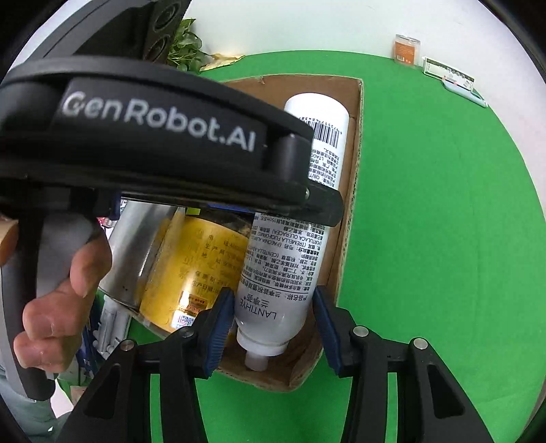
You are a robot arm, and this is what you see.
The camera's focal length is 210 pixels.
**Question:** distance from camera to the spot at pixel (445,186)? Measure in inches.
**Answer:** 7.1 inches or so.

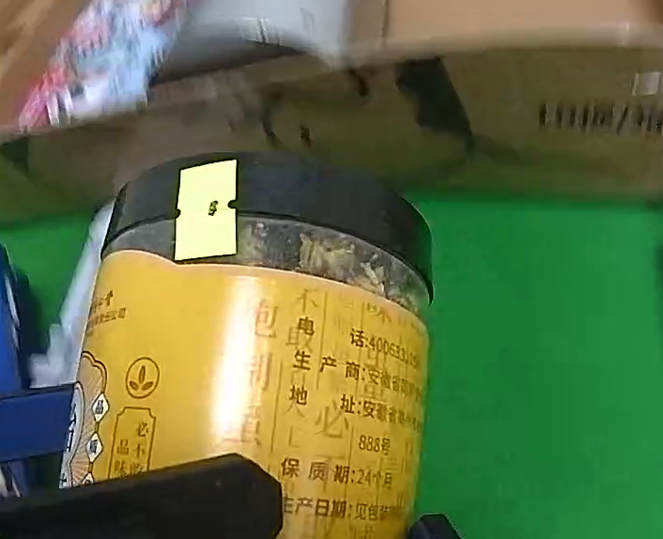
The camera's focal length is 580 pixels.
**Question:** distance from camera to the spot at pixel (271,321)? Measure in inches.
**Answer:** 4.1 inches or so.

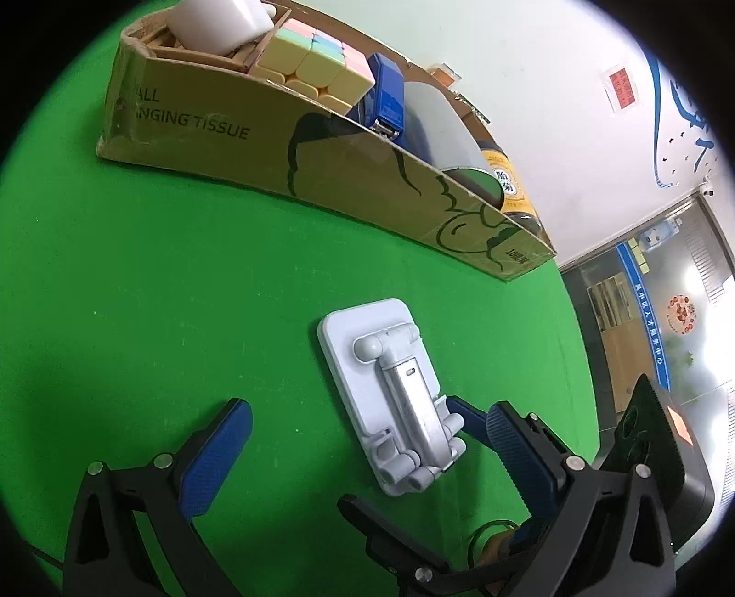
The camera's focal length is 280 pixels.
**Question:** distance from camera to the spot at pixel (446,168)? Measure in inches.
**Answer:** 6.5 inches or so.

